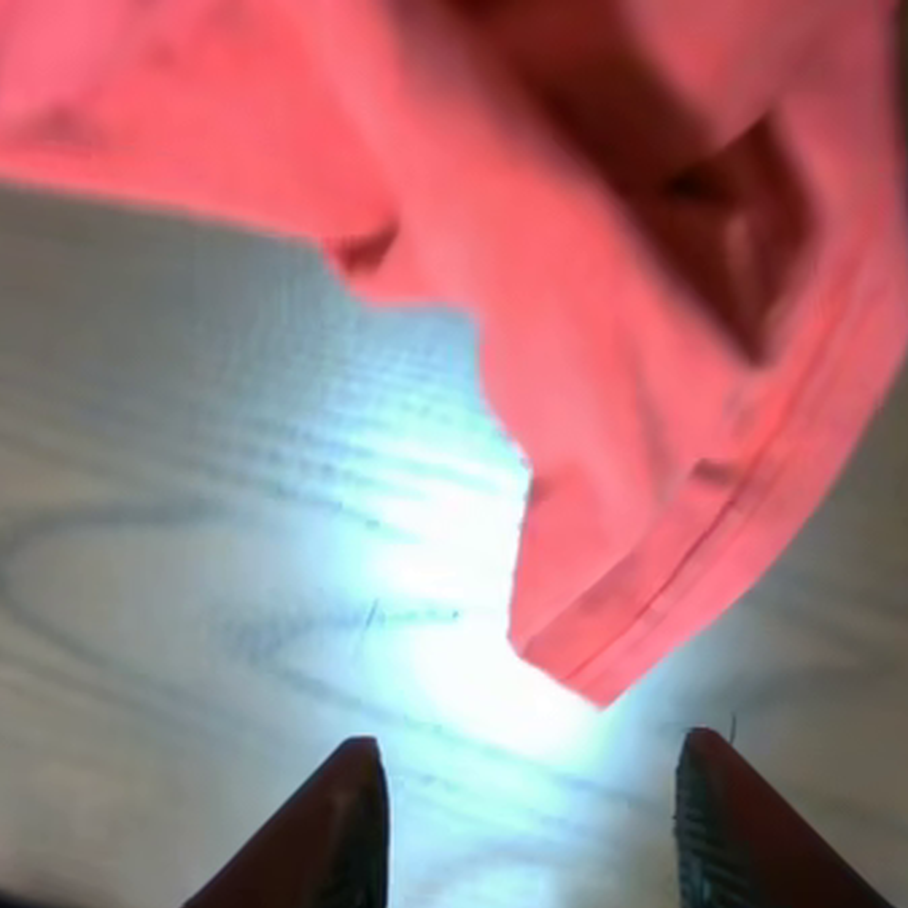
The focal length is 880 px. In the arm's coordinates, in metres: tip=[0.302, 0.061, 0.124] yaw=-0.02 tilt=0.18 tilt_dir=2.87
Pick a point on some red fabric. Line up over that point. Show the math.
Red fabric: pixel (602, 171)
Spot straight below the gripper: (619, 433)
Error right in the picture: about -0.006 m
Error up in the picture: about 0.059 m
Picture right, in the arm's axes = (cos(yaw), sin(yaw)) = (cos(-0.02), sin(-0.02)) = (1.000, -0.020)
Picture up, in the arm's axes = (-sin(yaw), cos(yaw)) = (0.020, 1.000)
Move = error right * picture right + error up * picture up = -0.006 * (1.000, -0.020) + 0.059 * (0.020, 1.000) = (-0.005, 0.059) m
Goal = tip + move = (0.302, 0.061) + (-0.005, 0.059) = (0.297, 0.120) m
Length of the move = sqrt((-0.005)^2 + 0.059^2) = 0.059 m
Lined up to begin with (within 0.02 m)? 0.059 >= 0.02, so no
